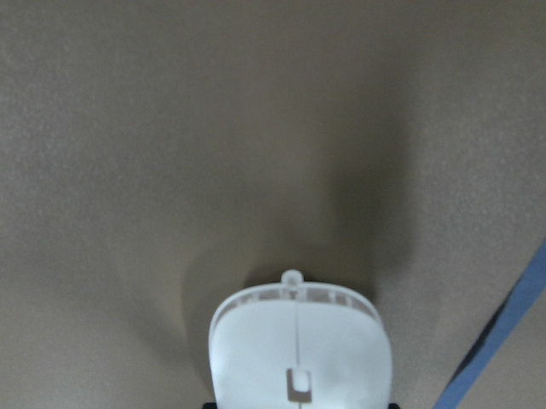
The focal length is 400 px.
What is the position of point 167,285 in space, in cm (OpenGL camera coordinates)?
(-3.4, -2.6, -12.9)

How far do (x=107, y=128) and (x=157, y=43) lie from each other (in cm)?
2.5

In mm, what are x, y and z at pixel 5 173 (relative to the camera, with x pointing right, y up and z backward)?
(-71, 9, -105)

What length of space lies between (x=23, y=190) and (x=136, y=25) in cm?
5.8

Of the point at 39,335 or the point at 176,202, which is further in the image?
the point at 39,335

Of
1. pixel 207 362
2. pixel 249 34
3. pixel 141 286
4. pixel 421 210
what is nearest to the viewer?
pixel 249 34

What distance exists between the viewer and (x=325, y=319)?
0.12 meters

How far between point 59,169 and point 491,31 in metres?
0.11

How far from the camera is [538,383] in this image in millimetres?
158

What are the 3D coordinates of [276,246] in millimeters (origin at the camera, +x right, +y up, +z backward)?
(1, -12, -118)

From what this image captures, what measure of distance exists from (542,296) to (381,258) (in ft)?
0.19

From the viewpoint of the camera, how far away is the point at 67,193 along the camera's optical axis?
0.11 metres

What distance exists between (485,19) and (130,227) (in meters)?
0.10

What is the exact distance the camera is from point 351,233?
11.4cm

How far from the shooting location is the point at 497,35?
0.08 metres

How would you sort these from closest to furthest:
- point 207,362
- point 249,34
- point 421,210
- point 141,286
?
point 249,34
point 421,210
point 141,286
point 207,362

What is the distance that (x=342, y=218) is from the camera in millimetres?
111

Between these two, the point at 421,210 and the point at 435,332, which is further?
the point at 435,332

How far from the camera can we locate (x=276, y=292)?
0.12 m

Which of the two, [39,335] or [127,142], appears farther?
[39,335]

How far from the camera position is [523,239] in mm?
114

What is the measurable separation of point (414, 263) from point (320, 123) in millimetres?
56

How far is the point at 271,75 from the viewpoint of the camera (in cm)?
8.7
